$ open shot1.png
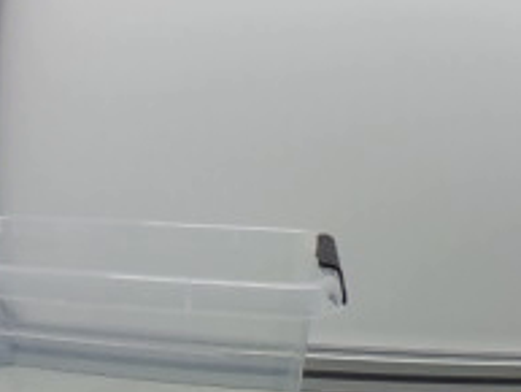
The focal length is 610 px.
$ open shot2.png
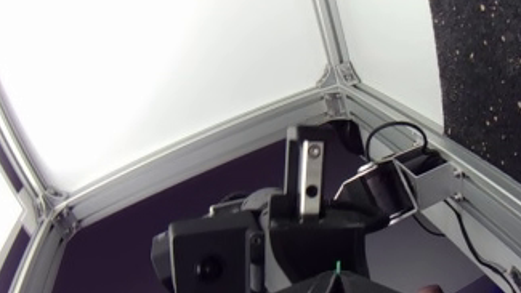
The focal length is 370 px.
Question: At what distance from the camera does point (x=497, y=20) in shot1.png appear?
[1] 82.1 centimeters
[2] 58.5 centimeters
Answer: [2] 58.5 centimeters

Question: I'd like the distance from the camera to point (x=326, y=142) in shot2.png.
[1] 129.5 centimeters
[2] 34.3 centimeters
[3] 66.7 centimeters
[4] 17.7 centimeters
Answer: [4] 17.7 centimeters

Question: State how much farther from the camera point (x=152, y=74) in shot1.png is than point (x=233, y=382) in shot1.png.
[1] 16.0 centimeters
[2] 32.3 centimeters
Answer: [2] 32.3 centimeters

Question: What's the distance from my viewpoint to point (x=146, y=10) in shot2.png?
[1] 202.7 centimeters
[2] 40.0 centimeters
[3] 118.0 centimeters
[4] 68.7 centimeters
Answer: [4] 68.7 centimeters

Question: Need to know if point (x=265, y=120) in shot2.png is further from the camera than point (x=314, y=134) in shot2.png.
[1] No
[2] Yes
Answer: [2] Yes

